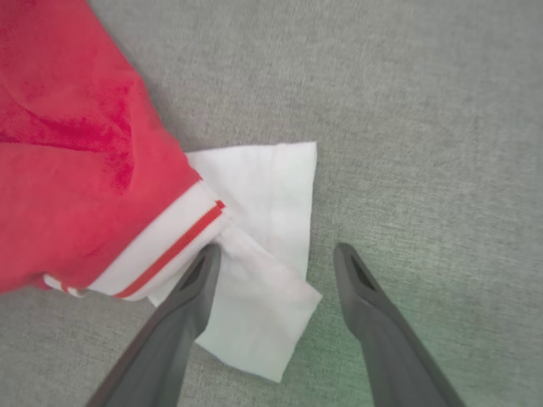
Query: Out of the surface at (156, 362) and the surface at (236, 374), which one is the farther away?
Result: The surface at (236, 374)
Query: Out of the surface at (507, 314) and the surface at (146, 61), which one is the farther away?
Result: The surface at (146, 61)
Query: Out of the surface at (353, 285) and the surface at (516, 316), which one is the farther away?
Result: The surface at (516, 316)
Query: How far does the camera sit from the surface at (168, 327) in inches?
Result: ~2.9in
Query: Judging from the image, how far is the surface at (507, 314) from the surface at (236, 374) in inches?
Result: ~4.8in
